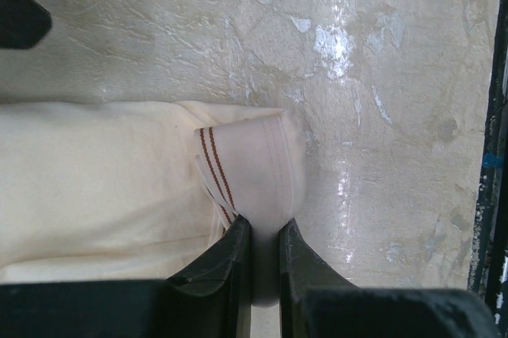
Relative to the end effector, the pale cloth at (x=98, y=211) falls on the left.
